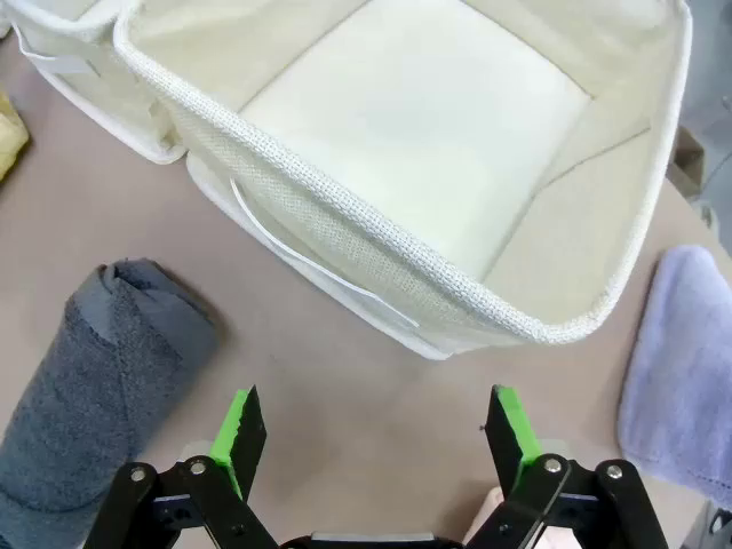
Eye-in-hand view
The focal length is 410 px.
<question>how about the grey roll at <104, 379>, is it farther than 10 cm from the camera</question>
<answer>Yes</answer>
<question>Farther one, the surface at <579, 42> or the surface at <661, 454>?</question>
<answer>The surface at <579, 42></answer>
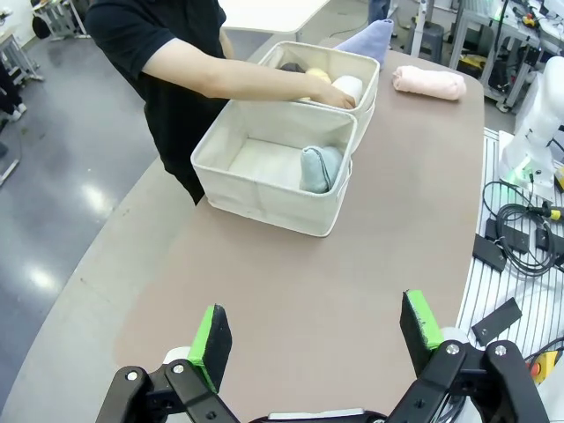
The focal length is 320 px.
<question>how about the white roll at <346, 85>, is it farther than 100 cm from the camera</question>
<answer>No</answer>
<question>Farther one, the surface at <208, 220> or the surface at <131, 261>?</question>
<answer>The surface at <131, 261></answer>
